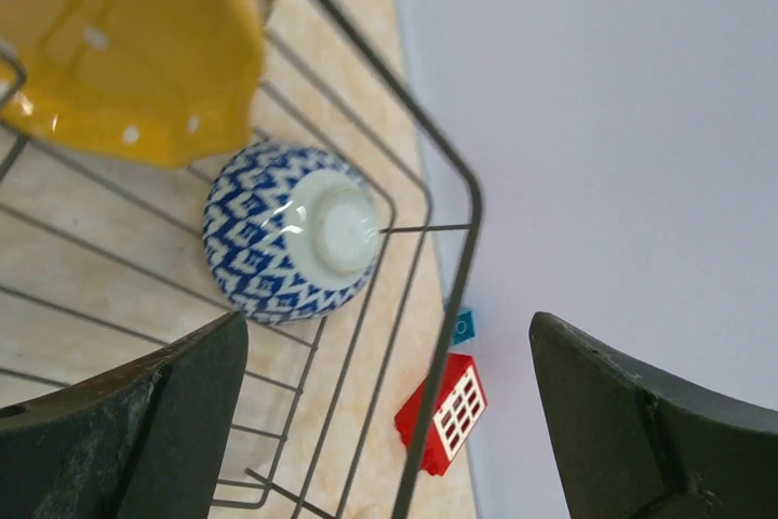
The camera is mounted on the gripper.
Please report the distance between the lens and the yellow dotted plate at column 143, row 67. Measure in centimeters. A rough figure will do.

It's roughly 15 centimeters from the lens.

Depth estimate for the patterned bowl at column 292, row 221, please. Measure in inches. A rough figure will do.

10 inches, roughly.

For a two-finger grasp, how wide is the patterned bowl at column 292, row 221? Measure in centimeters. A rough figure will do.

Roughly 10 centimeters.

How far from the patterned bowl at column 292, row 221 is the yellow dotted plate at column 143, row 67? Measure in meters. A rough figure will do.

Estimated: 0.11 meters.

